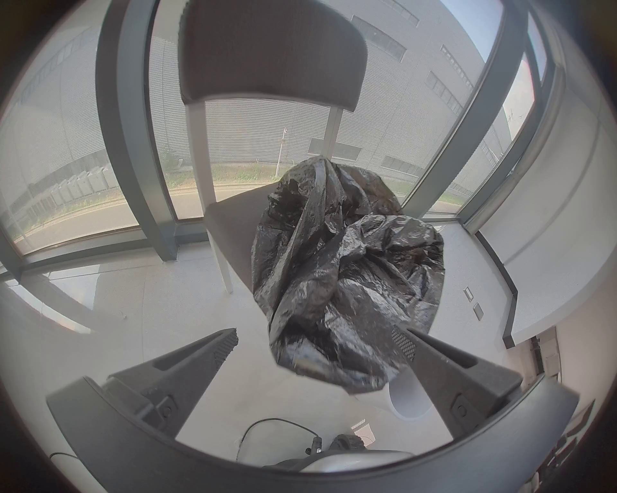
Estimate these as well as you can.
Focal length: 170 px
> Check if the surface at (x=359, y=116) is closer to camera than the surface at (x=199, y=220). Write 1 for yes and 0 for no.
1
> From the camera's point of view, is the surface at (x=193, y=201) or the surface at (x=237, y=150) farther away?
The surface at (x=193, y=201)
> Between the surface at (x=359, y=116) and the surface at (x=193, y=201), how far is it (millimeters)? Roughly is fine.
759 mm
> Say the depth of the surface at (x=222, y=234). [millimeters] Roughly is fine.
217 mm
